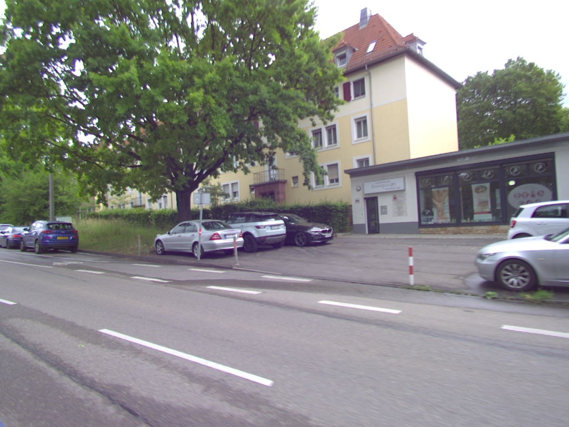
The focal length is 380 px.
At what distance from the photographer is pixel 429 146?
1025 inches

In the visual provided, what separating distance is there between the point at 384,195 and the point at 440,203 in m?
3.05

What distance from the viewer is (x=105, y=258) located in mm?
17475

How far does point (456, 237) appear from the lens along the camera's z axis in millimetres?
17940

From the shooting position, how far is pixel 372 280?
368 inches

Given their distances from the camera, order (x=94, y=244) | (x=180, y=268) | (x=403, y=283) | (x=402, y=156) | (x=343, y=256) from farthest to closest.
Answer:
(x=402, y=156)
(x=94, y=244)
(x=343, y=256)
(x=180, y=268)
(x=403, y=283)

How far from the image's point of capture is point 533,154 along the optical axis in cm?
1693

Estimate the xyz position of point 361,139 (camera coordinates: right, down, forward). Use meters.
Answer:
(5.34, -4.98, 26.24)

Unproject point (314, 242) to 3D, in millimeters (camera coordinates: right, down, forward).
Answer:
(1300, 1216, 16362)

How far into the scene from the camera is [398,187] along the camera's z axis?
68.7 ft

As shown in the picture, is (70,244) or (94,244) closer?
(70,244)

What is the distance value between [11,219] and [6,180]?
722 cm

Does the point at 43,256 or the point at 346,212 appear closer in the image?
the point at 43,256

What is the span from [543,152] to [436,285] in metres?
12.0

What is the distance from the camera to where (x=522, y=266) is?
7613 millimetres

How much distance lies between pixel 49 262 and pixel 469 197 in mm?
22788

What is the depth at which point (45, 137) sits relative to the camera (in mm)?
22109

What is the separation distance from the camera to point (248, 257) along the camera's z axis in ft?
48.3

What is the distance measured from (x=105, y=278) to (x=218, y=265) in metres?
3.53

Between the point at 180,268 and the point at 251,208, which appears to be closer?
the point at 180,268

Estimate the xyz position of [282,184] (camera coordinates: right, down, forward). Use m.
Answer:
(-0.21, -2.26, 30.50)

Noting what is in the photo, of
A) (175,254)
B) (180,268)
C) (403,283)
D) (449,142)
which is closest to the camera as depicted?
(403,283)

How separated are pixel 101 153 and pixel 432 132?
22318 mm
